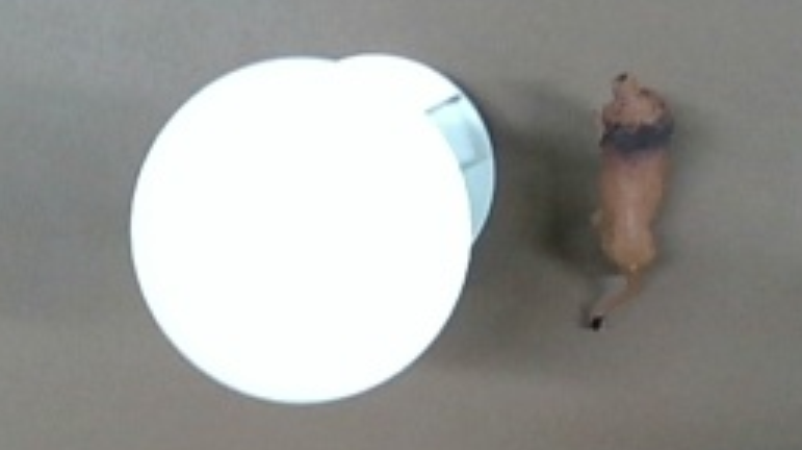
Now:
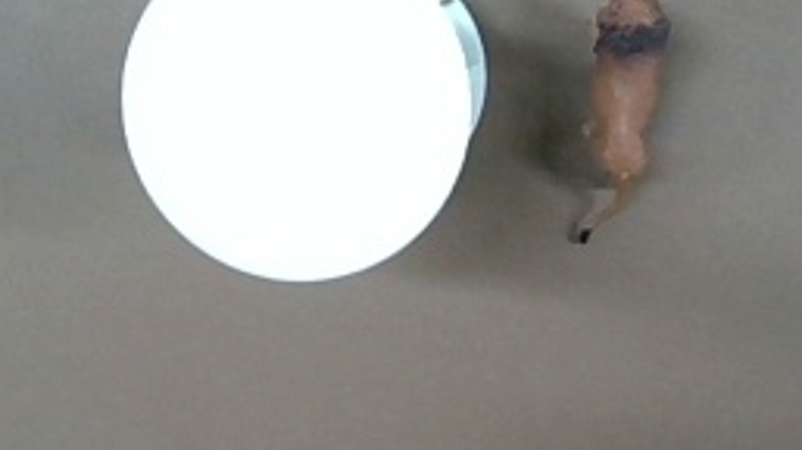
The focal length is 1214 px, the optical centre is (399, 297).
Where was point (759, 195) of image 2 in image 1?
[770, 277]
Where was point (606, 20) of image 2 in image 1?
[611, 117]
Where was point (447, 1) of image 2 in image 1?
[450, 104]
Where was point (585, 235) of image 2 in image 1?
[597, 322]
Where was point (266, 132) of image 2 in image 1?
[273, 261]
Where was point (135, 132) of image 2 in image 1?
[146, 265]
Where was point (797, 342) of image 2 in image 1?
out of view
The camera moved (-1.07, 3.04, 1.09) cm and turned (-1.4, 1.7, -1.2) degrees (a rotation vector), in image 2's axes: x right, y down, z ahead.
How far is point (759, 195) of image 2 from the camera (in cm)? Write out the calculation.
Same point in image 1: (770, 277)
Lens distortion: small
Corrected for the turn = (770, 277) rotated by (1.4, -1.7, 1.2) degrees = (732, 255)
Shift in y = 255 - 195 = 60 px
Pixels from centre = 255 - 297 = -42 px
Depth = (focal length * move down - pixels from centre * move ahead) / shift = (1214 * 3.04 - (-42) * 1.09) / 60 = (3690.56 - (-45.78)) / 60 = 3736.34 / 60 = 62.3 cm
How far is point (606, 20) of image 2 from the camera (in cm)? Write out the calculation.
Same point in image 1: (611, 117)
Lens distortion: small
Corrected for the turn = (611, 117) rotated by (1.4, -1.7, 1.2) degrees = (579, 92)
Shift in y = 92 - 20 = 72 px
Pixels from centre = 92 - 297 = -205 px
Depth = (focal length * move down - pixels from centre * move ahead) / shift = (1214 * 3.04 - (-205) * 1.09) / 72 = (3690.56 - (-223.45)) / 72 = 3914.01 / 72 = 54.4 cm
